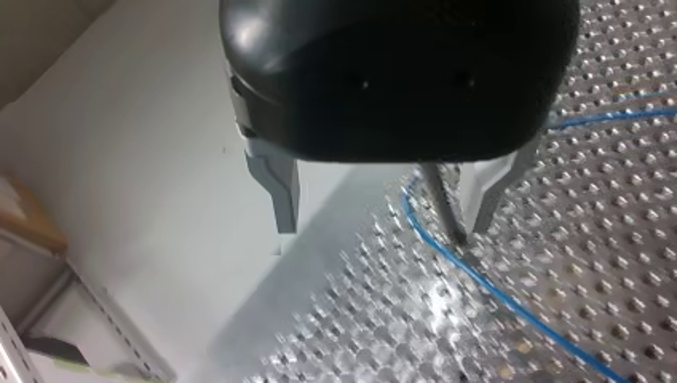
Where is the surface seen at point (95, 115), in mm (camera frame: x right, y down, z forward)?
(-938, -343, 1836)

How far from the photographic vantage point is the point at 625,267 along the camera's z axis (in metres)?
0.315

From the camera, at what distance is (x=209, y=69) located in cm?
172.0

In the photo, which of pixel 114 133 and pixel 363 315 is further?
pixel 114 133

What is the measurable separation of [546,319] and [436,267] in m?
0.081

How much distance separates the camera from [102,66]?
78.17 inches

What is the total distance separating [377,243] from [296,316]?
8.6cm

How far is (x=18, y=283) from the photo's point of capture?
134.5cm

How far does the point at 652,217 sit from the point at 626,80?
0.117 meters

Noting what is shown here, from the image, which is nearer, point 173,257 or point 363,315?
point 363,315

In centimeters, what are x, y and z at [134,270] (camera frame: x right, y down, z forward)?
(-59.9, 18.3, 139.4)

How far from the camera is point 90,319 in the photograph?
135.8 centimetres

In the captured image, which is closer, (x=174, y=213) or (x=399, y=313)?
(x=399, y=313)

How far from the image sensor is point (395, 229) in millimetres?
384

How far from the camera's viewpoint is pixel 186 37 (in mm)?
1866

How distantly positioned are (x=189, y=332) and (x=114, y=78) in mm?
1172

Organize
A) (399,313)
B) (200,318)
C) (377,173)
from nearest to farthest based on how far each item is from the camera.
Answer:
(399,313) → (377,173) → (200,318)

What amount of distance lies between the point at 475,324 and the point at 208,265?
1092mm

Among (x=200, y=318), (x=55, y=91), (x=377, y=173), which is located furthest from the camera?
(x=55, y=91)

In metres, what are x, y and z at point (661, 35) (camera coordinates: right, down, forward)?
(0.251, -0.135, 0.383)

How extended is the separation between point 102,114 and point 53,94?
368 millimetres

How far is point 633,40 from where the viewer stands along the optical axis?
390 millimetres

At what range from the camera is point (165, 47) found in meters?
1.886
